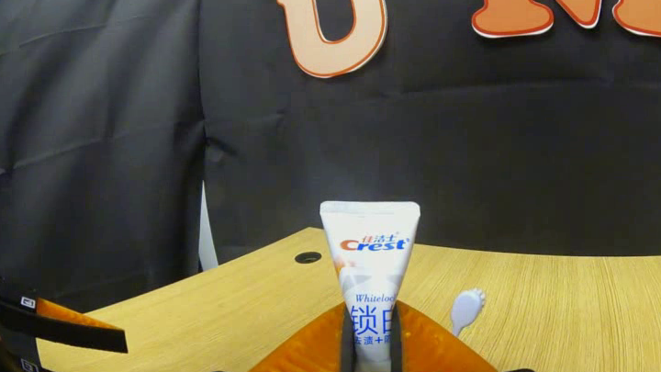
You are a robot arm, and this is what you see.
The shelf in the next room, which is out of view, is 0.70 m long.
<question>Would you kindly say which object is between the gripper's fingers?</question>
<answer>The white Crest tube.</answer>
<question>The paste at <369, 254> is how far from the camera? [centimeters] Number only.</question>
<answer>13.7</answer>
<question>Estimate how far from the lens the surface at <128, 173> is. [centimeters] Number only.</question>
<answer>77.5</answer>
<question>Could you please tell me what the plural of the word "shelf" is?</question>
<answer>The plural of "shelf" is "shelves".</answer>
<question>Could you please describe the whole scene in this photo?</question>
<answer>A gripper with orange and black fingers is at a white Crest tube, above a light wooden tabletop. A small white brush-like object lies on the table. Behind it hangs a dark cloth with parts of orange letters along the top.</answer>
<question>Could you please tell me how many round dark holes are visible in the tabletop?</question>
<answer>There is one round dark hole visible.</answer>
<question>Need depth of the brush at <466, 306> from the camera. [centimeters] Number only.</question>
<answer>15.3</answer>
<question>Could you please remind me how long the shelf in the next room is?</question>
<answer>0.70 m.</answer>
<question>Depth reading at the surface at <131, 62>? [centimeters] Number only.</question>
<answer>72.9</answer>
